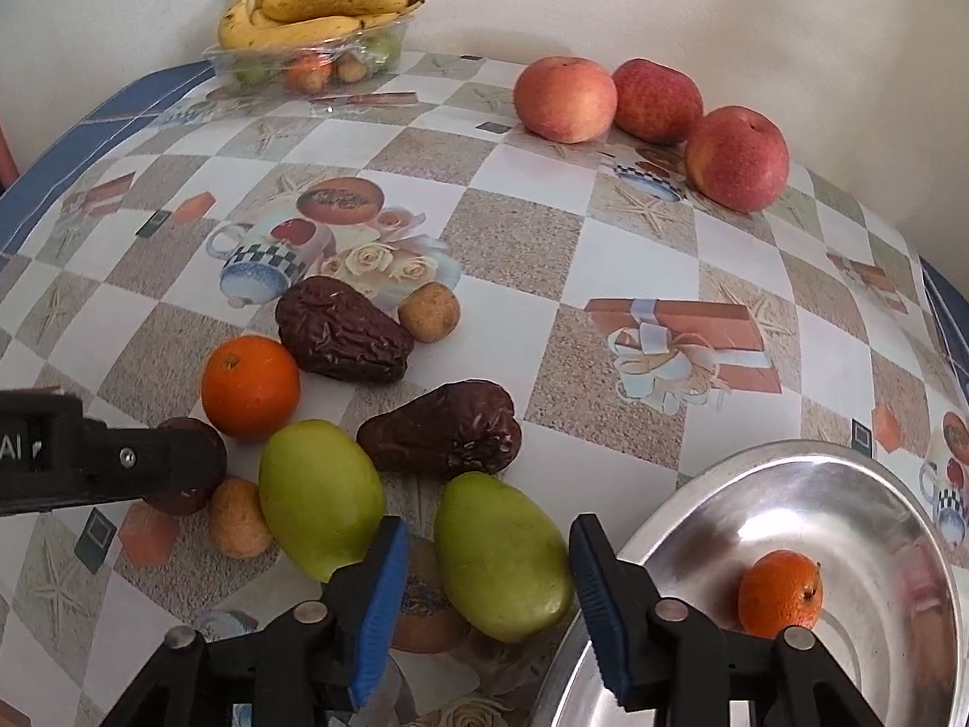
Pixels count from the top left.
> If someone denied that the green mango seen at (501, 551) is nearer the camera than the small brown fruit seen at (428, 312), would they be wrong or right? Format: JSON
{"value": "wrong"}
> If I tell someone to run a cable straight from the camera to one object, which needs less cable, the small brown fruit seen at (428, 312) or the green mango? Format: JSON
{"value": "the green mango"}
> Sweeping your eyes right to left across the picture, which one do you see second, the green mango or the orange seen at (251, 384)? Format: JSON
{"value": "the orange"}
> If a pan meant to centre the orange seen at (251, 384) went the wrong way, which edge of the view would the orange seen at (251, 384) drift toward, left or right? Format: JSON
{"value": "left"}
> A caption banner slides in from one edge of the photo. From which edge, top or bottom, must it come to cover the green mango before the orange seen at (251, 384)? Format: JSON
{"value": "bottom"}
